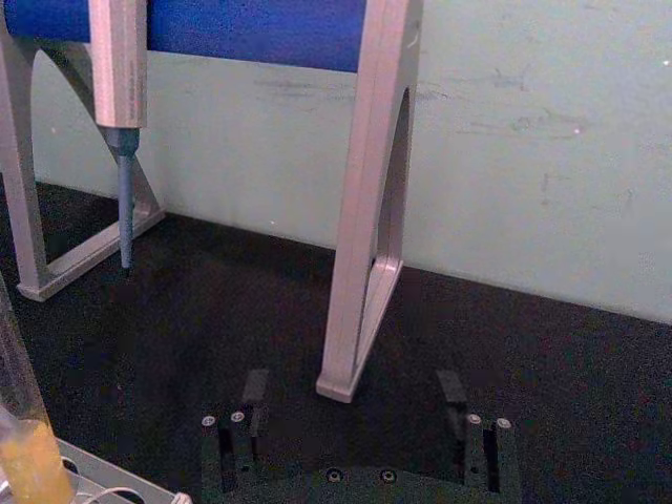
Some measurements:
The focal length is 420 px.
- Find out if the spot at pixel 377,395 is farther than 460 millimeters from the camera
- no
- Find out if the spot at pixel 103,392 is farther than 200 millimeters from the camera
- yes
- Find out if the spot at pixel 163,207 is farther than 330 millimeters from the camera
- yes
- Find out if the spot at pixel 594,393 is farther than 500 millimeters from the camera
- no
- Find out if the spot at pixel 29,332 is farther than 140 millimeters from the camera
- yes
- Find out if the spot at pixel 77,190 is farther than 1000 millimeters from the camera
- no
